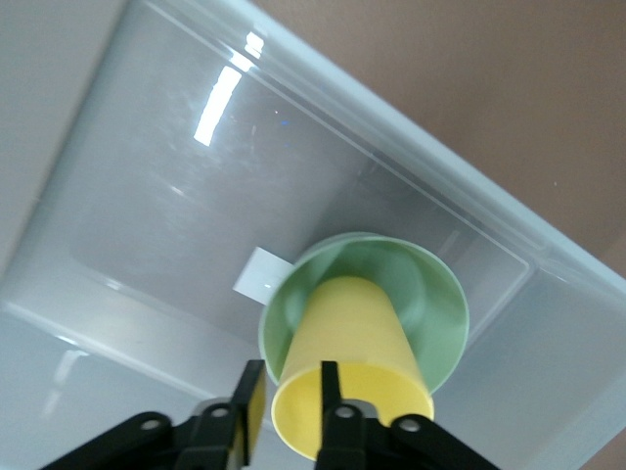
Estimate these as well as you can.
Operator: Give the pixel coordinates of a small white label.
Robot: (259, 276)
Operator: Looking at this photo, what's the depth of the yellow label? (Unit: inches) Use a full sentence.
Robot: The camera can't see the yellow label from here.
